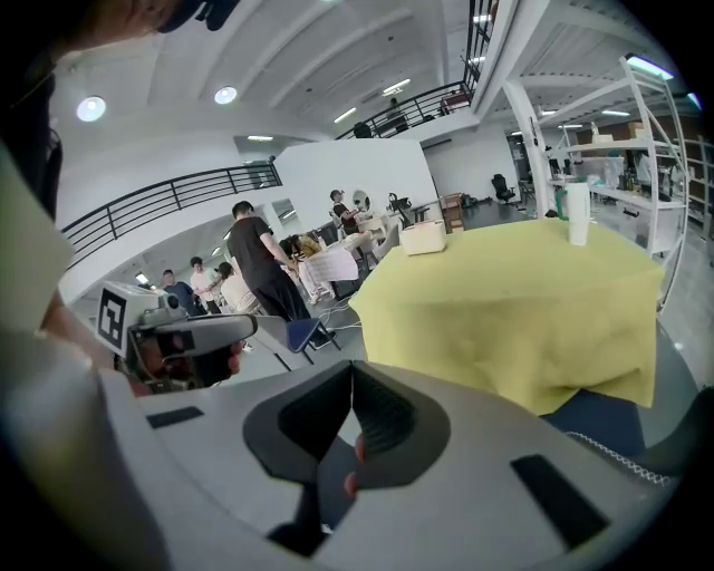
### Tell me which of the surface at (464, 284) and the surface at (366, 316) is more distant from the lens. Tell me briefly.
I'd go with the surface at (366, 316).

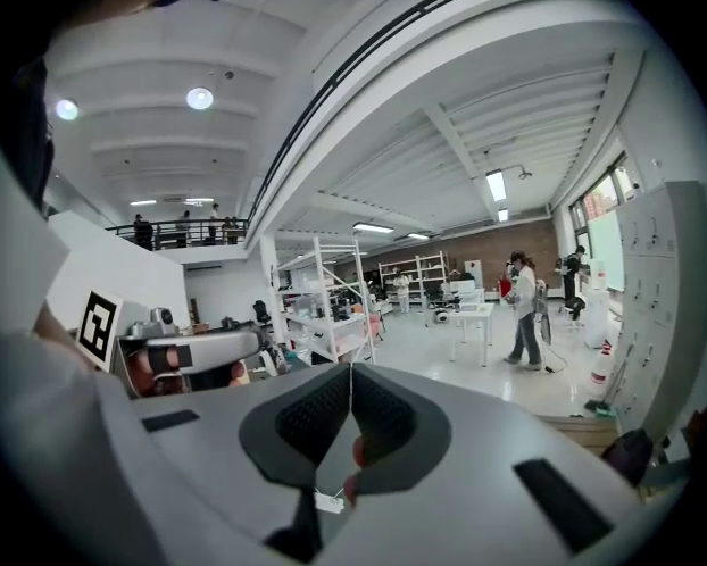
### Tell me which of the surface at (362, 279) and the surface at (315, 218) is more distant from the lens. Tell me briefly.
I'd go with the surface at (315, 218).

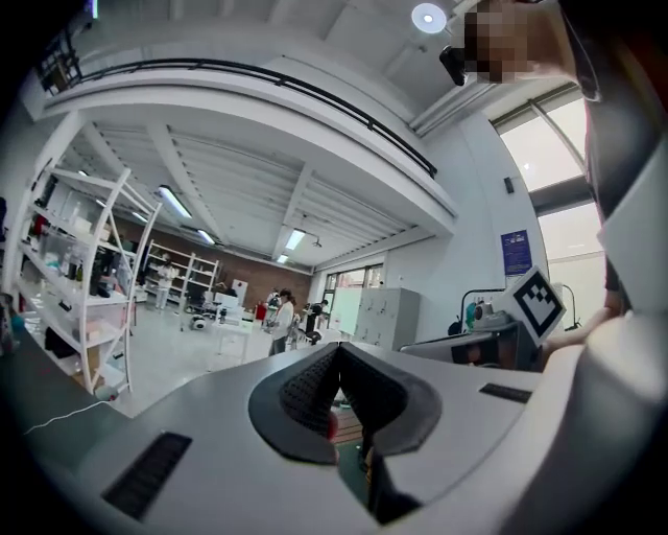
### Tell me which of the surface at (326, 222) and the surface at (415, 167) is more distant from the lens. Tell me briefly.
I'd go with the surface at (326, 222).

